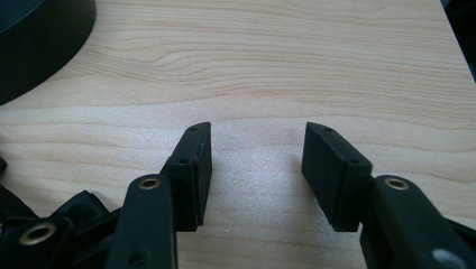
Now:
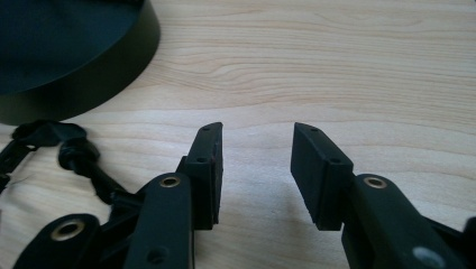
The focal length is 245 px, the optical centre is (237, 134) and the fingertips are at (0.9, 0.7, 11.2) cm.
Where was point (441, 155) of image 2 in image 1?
[409, 152]
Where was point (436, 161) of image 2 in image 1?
[404, 159]
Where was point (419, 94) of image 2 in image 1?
[384, 85]
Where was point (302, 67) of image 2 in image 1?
[261, 55]
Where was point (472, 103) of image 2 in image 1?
[437, 95]
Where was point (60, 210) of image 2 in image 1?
out of view
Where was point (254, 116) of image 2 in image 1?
[206, 111]
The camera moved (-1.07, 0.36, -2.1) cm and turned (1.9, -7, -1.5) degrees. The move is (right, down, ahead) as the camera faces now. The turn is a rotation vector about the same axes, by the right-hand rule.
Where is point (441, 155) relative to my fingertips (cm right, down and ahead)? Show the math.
Match in image 1: (409, 152)
Lens distortion: small
With the camera's turn undone = (409, 152) rotated by (-1.9, 7, 1.5) degrees = (458, 168)
Disparity in x = 458 − 441 = 17 px
Pixels from centre = 458 − 237 = 221 px
Depth = (focal length × move right − pixels from centre × move ahead) ÷ disparity = (245 × (-1.07) − 221 × (-2.1)) ÷ 17 = (-262.15 − (-464.1)) ÷ 17 = 201.95 ÷ 17 = 11.9 cm
Right of the camera = (x − centre x) × depth ÷ focal length = (441 − 237) × 11.9 ÷ 245 = 9.9 cm
Down from the camera = (y − centre y) × depth ÷ focal length = (155 − 134) × 11.9 ÷ 245 = 1.0 cm
Offset = (right, down, depth) − fingertips = (9.9, 1.0, 11.9) − (0.9, 0.7, 11.2) = (9.0, 0.3, 0.7) cm
Between the fingers? no
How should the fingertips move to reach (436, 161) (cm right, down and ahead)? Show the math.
Match in image 1: (404, 159)
Lens distortion: small
With the camera's turn undone = (404, 159) rotated by (-1.9, 7, 1.5) degrees = (452, 175)
Disparity in x = 452 − 436 = 16 px
Pixels from centre = 452 − 237 = 215 px
Depth = (focal length × move right − pixels from centre × move ahead) ÷ disparity = (245 × (-1.07) − 215 × (-2.1)) ÷ 16 = (-262.15 − (-451.5)) ÷ 16 = 189.35 ÷ 16 = 11.8 cm
Right of the camera ≈ 9.7 cm
Down from the camera ≈ 1.4 cm
Offset = (right, down, depth) − fingertips = (9.7, 1.4, 11.8) − (0.9, 0.7, 11.2) = (8.8, 0.7, 0.6) cm
Between the fingers? no
